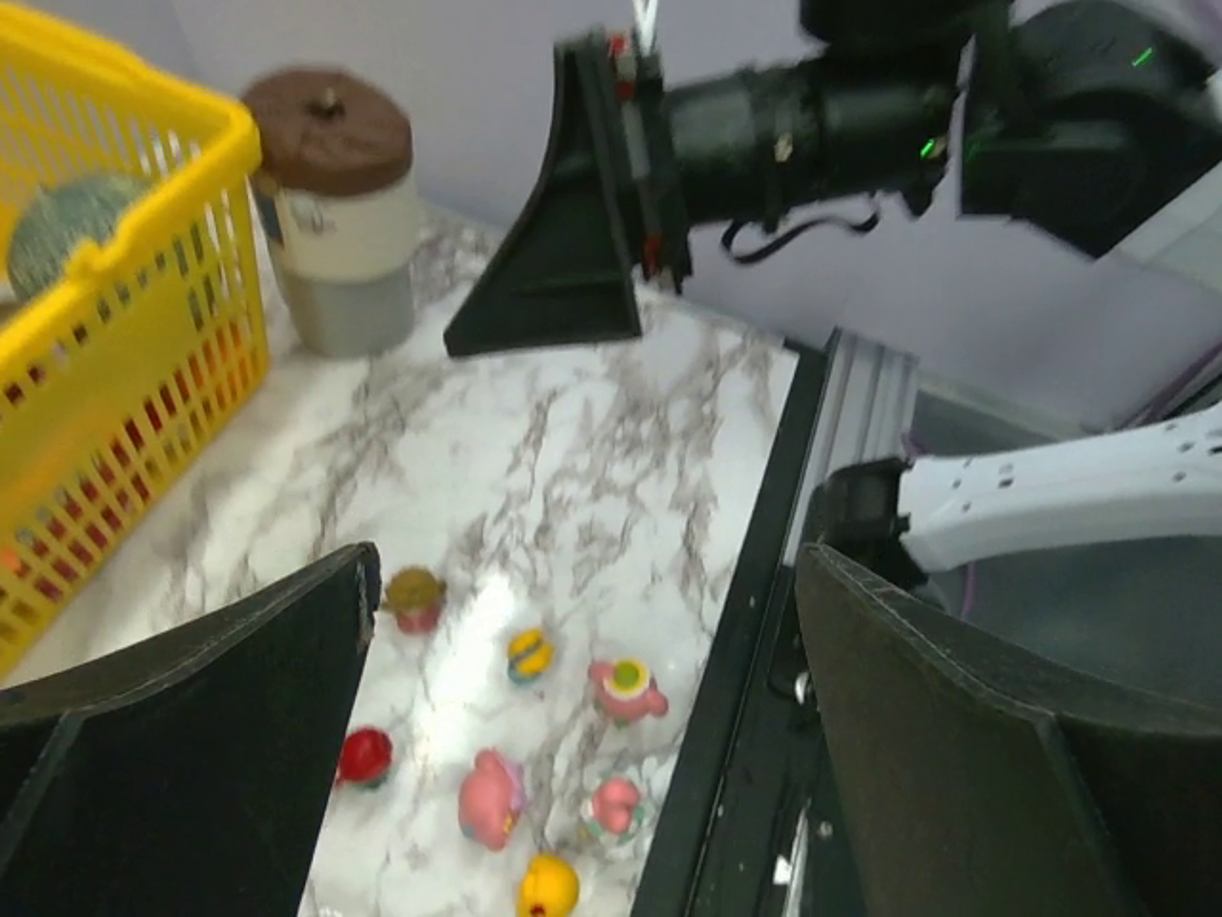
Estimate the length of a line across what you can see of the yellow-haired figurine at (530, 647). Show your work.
Actual span ≈ 3.5 cm
Opposite edges: (530, 629), (530, 681)
Span in pixels = 681 - 629 = 52 px
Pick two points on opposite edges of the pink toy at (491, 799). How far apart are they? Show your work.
Actual span ≈ 4.0 cm
Opposite edges: (462, 785), (520, 814)
Span in pixels = √((520 - 462)² + (814 - 785)²) = 65 px
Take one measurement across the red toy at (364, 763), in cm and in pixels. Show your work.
Actual span ≈ 3.4 cm
Opposite edges: (361, 787), (370, 729)
Span in pixels = √((370 - 361)² + (787 - 729)²) = 59 px
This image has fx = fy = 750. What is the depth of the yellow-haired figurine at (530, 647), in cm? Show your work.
Depth = focal length × actual span / span in pixels = 750 × 3.5 / 52 = 50.5 cm
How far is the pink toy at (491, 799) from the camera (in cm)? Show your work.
Depth = focal length × actual span / span in pixels = 750 × 4.0 / 65 = 46.2 cm
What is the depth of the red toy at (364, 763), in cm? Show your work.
Depth = focal length × actual span / span in pixels = 750 × 3.4 / 59 = 43.2 cm
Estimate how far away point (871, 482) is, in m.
0.515
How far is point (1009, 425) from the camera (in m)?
0.755
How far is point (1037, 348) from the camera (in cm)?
71.3
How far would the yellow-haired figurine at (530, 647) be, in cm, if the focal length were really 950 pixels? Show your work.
Depth = focal length × actual span / span in pixels = 950 × 3.5 / 52 = 63.9 cm
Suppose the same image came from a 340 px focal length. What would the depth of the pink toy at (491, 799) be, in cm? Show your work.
Depth = focal length × actual span / span in pixels = 340 × 4.0 / 65 = 20.9 cm
